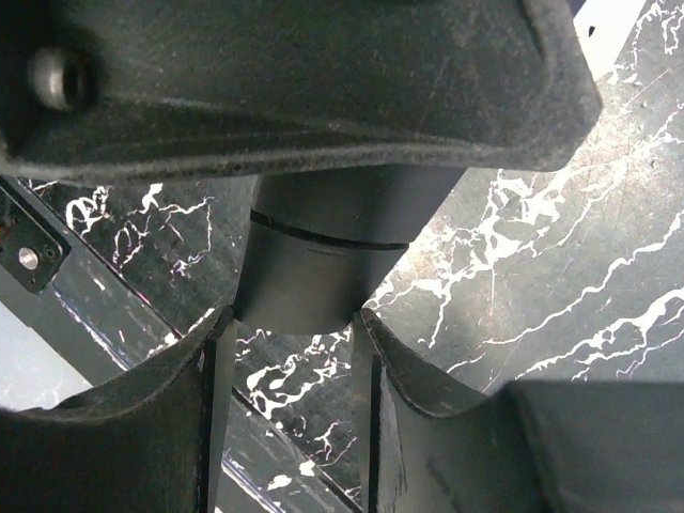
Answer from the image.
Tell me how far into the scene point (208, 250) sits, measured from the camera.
I'd say 35.1 centimeters.
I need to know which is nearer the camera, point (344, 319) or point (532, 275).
Point (344, 319) is nearer.
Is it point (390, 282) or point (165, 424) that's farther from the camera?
It's point (390, 282).
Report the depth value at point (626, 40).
Estimated at 24.8 centimeters.
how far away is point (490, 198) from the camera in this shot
About 29.1 centimeters from the camera.
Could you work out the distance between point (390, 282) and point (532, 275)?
~9.1 centimeters
